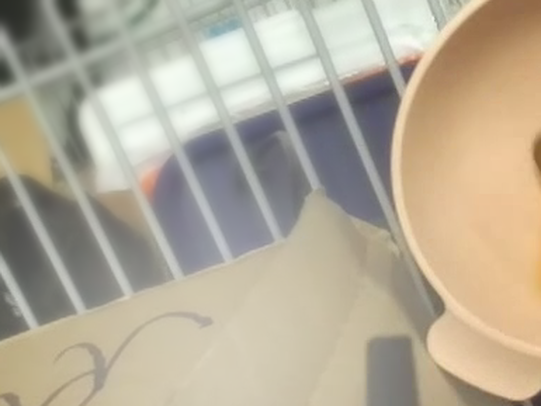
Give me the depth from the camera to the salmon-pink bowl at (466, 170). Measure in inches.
13in.

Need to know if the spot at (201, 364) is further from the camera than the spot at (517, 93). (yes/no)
no

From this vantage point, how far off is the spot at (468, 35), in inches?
About 12in.

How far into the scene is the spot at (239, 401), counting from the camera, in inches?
About 9in from the camera.

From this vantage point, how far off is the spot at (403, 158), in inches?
Around 12in.

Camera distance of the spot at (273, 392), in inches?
Approximately 9in.

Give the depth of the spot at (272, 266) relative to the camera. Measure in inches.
That's 11in.

